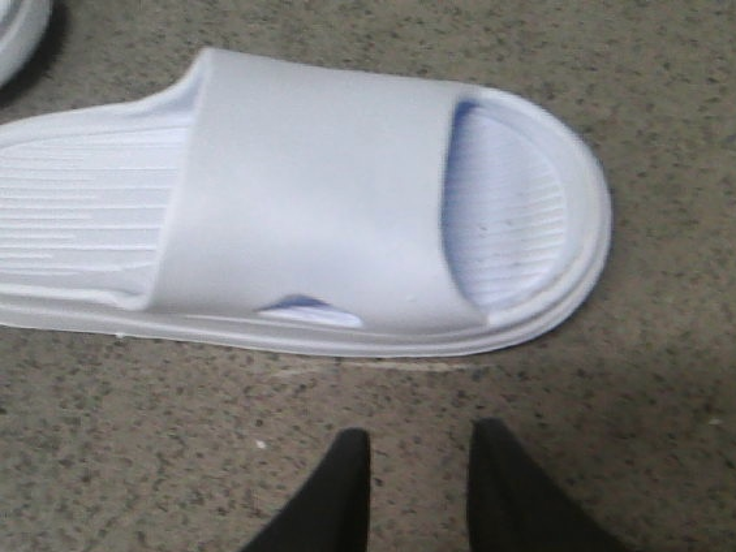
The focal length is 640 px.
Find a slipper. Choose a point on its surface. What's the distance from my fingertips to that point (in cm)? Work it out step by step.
Where the fingertips would meet: at (425, 472), depth ≈ 11.7 cm
Slipper: at (265, 205), depth ≈ 17.6 cm
Forward = object depth - fingertip depth = 17.6 - 11.7 = 5.9 cm
Right of the fingertips ≈ -4.4 cm
Down from the fingertips ≈ -5.8 cm
Straight-line distance = √(forward² + right² + down²) = √(5.9² + (-4.4)² + (-5.8)²) = 9.4 cm
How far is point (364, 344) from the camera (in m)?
0.20
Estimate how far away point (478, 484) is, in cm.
11.2
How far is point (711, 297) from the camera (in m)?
0.20
